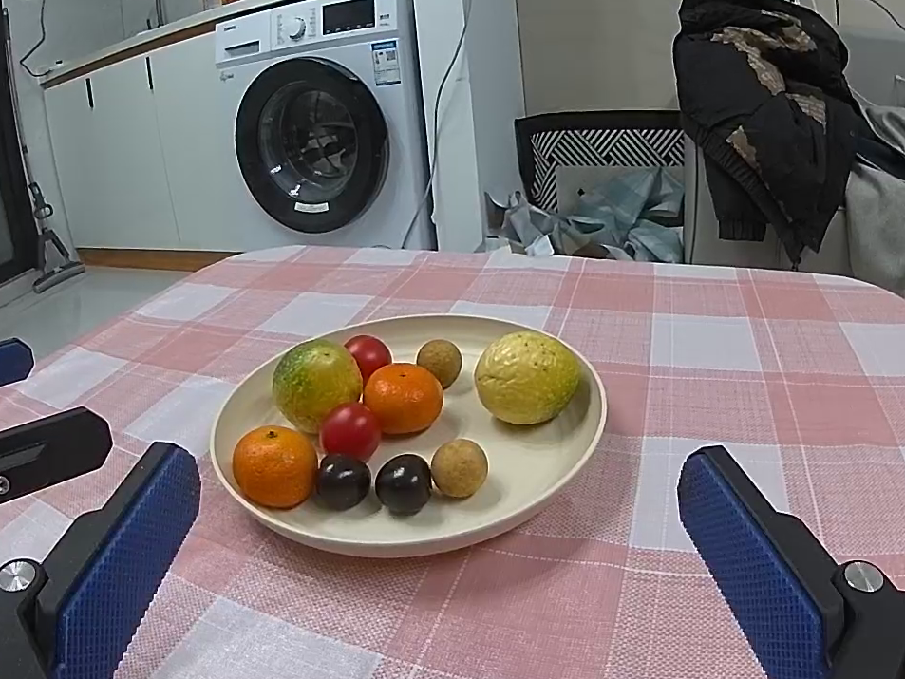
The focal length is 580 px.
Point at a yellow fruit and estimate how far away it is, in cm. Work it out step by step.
Position in the image: (527, 378)
Endpoints: (489, 412), (563, 343)
Size in pixels = √((563 - 489)² + (412 - 343)²) = 101 px
Actual size ≈ 5.1 cm
Depth = focal length × actual size / size in pixels = 580 × 5.1 / 101 = 29.3 cm
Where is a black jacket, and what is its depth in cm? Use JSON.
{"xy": [760, 110], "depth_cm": 85.6}
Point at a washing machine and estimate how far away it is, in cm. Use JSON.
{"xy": [332, 148], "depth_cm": 160.6}
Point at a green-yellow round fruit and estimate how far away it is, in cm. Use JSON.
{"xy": [315, 386], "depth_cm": 28.0}
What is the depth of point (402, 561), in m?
0.220
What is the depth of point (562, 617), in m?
0.185
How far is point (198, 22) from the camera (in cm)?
157.9
